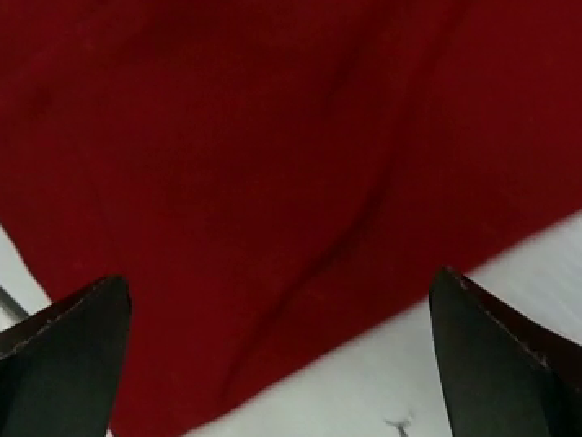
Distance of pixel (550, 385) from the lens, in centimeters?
8.2 centimeters
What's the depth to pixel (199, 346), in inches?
9.0 inches
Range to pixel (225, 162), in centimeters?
21.7 centimeters
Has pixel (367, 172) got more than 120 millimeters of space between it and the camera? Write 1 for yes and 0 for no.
1
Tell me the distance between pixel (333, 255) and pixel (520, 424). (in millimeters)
124 millimeters
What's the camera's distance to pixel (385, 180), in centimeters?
20.0 centimeters
